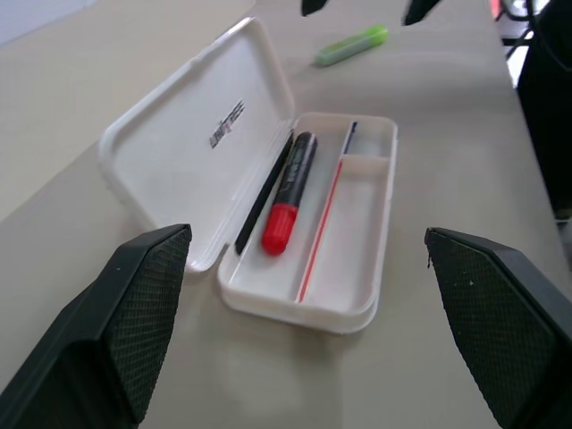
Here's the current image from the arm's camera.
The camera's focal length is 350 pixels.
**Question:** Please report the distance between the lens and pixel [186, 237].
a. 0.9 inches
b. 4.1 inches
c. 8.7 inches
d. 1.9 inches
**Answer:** b

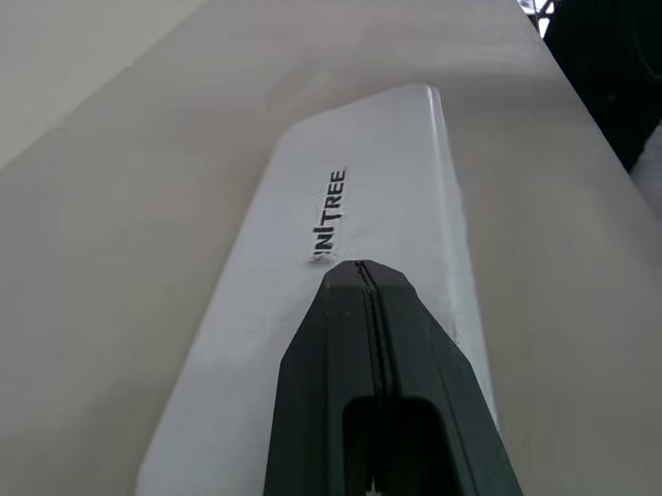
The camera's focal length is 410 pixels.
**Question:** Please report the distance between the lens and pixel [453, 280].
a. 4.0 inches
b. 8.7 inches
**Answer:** a

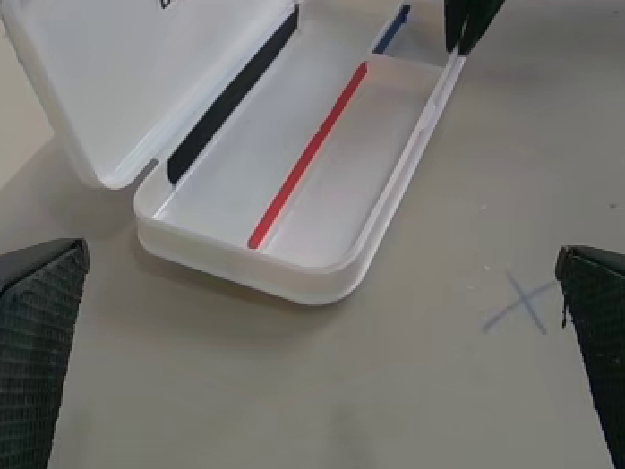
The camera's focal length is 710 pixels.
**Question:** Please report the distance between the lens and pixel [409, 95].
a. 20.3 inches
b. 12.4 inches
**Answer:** b

